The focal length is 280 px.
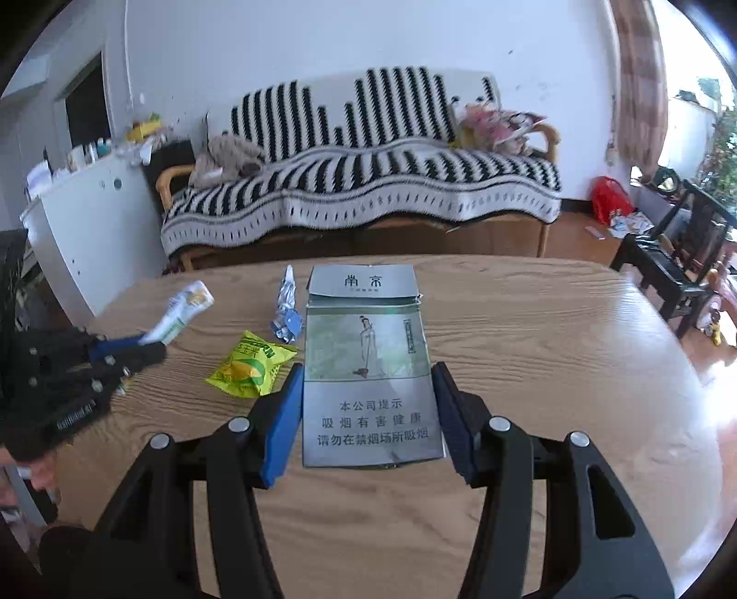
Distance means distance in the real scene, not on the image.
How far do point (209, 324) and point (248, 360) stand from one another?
0.182 meters

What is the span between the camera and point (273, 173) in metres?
0.978

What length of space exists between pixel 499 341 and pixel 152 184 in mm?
1907

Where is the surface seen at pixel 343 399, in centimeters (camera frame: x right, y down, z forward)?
(-1.1, 3.9, 11.1)

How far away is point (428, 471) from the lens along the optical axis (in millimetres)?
209

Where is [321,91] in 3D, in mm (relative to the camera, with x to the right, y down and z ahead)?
(-251, -1086, 1141)

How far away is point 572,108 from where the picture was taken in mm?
1203

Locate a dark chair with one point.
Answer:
(677, 263)

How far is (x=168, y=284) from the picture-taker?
0.513m

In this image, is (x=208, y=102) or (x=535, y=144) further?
(x=208, y=102)

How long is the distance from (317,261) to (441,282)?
8.71 inches

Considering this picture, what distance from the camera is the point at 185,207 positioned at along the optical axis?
0.930m

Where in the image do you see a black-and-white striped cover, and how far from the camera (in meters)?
(369, 184), 0.890 meters

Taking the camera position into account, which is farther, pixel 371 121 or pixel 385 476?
pixel 371 121

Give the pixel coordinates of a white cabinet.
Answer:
(88, 231)

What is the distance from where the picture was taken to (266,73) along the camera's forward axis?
1.112 meters

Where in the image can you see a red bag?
[611, 198]

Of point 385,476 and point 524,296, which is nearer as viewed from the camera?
point 385,476

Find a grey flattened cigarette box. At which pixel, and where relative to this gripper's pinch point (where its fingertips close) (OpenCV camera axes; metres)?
(366,369), offset (-0.003, -0.008, -0.009)

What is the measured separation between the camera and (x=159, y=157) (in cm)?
108.9

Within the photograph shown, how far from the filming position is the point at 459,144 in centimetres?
119.1

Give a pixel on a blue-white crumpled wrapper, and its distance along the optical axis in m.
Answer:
(287, 307), 0.357 m

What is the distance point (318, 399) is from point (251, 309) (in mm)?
342
